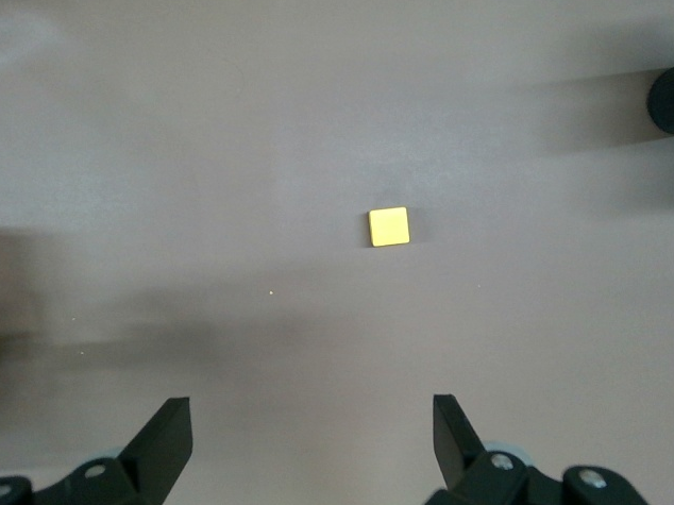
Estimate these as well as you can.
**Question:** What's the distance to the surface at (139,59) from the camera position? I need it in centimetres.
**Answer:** 59.4 centimetres

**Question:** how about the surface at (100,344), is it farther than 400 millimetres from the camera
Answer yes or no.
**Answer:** yes

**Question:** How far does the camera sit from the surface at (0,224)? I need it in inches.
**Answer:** 24.6 inches

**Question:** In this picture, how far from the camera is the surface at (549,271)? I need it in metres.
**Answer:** 0.604 metres

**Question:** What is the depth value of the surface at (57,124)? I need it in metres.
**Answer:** 0.607 metres

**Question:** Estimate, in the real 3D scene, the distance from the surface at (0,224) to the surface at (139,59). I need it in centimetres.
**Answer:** 33.1 centimetres

